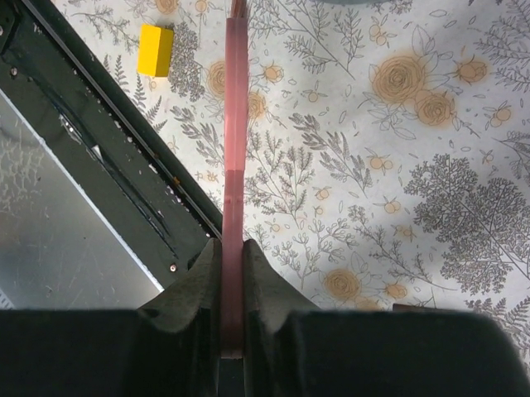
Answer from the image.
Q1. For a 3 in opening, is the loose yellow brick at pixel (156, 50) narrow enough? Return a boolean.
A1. True

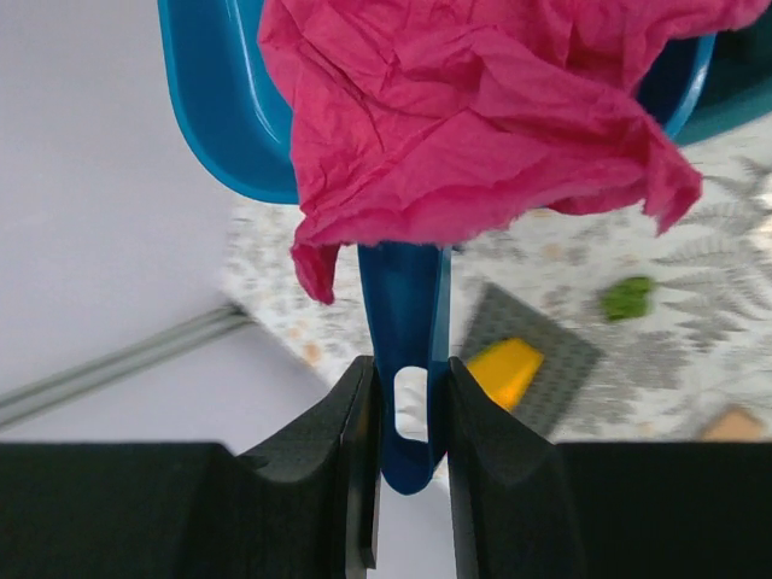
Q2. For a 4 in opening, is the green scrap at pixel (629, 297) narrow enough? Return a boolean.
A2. True

